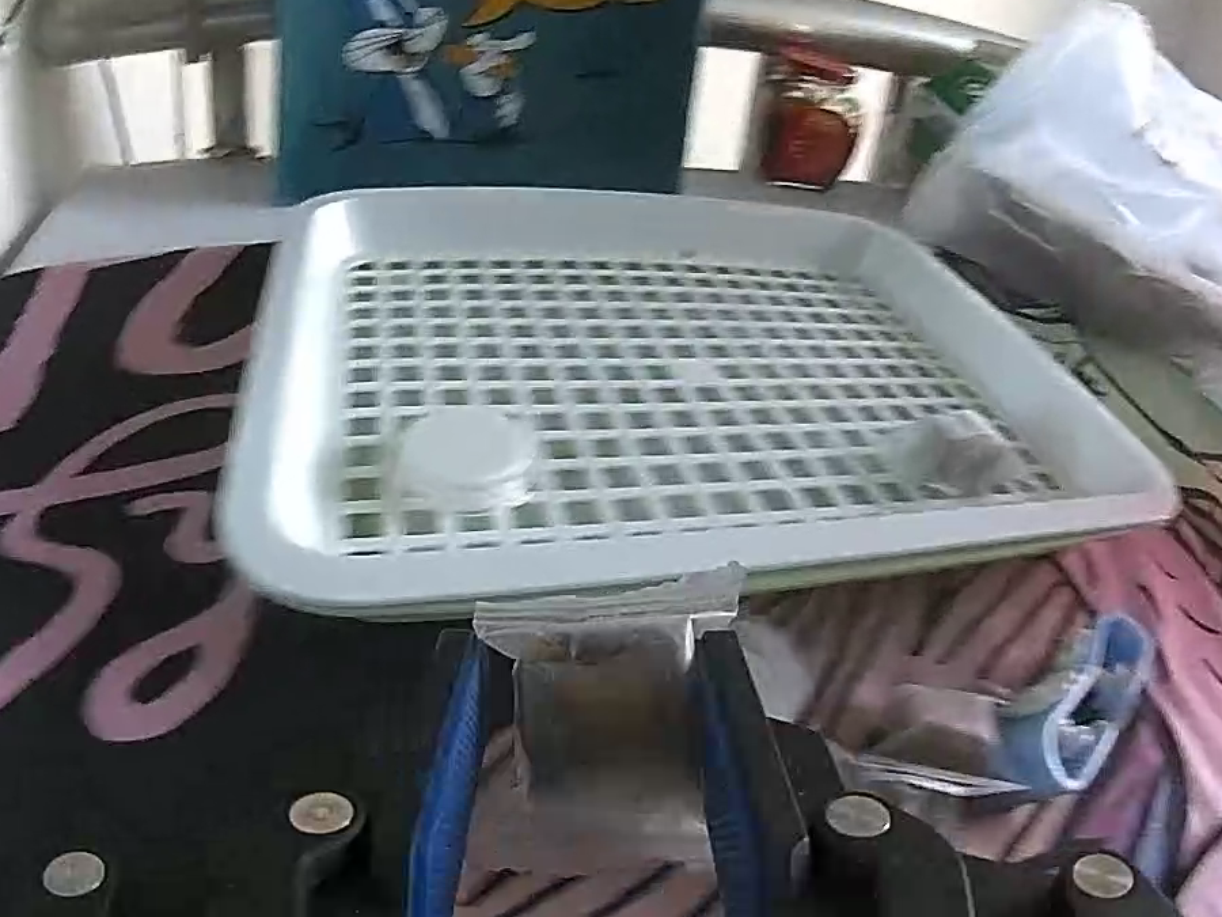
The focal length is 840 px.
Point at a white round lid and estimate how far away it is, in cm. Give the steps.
Location: (466, 457)
Endpoints: (398, 449), (532, 472)
Size in pixels = √((532 − 398)² + (472 − 449)²) = 136 px
Real size ≈ 3.9 cm
Distance from the camera = focal length × real size ÷ size in pixels = 840 × 3.9 ÷ 136 = 24.1 cm
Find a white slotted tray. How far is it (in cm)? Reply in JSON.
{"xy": [708, 366], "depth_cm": 32.3}
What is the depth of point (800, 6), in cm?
57.3
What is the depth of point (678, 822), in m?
0.11
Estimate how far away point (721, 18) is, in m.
0.56
